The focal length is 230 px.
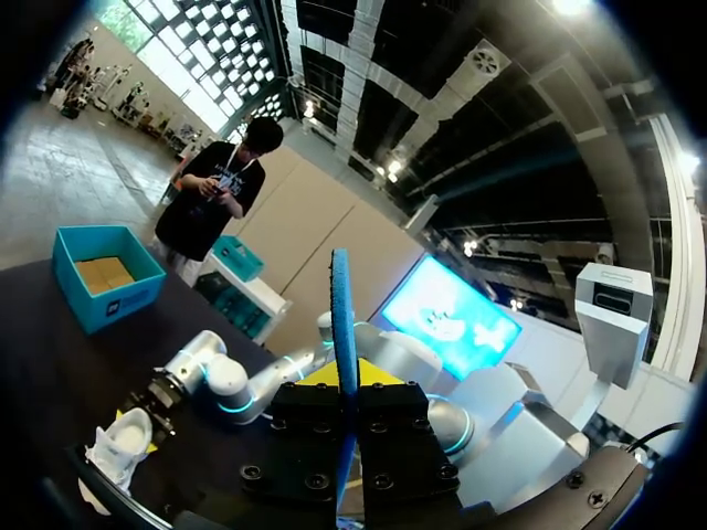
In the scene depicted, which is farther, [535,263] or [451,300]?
[535,263]

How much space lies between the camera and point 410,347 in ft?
1.15

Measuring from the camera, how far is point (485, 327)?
1544mm

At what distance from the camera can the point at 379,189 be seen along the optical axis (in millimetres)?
7553

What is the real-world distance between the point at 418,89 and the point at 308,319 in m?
4.73

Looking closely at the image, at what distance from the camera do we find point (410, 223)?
271.48 inches

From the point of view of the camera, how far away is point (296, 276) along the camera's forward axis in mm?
2177

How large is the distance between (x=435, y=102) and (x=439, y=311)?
169.58 inches

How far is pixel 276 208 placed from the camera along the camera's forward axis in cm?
220.5

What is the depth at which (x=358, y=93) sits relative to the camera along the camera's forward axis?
477.5 cm

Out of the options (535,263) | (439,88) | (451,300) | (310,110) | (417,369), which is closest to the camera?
(417,369)

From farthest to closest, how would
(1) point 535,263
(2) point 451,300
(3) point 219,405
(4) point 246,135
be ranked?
(1) point 535,263
(2) point 451,300
(4) point 246,135
(3) point 219,405

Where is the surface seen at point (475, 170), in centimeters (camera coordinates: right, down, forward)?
(300.3, -242.2, 474.1)

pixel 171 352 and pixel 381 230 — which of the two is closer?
pixel 171 352

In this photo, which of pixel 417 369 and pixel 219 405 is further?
pixel 219 405

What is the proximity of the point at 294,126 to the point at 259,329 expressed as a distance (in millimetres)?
8368

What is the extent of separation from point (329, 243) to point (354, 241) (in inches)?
8.94

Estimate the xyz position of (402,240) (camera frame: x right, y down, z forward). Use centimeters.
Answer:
(46.9, -27.8, 211.6)

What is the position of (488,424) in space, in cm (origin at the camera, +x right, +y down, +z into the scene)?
(27.8, 31.4, 33.7)

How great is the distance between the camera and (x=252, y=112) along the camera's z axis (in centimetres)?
625.3

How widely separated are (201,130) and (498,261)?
34.722ft

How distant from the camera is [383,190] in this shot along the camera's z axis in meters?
7.54

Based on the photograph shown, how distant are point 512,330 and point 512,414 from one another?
1.49 meters
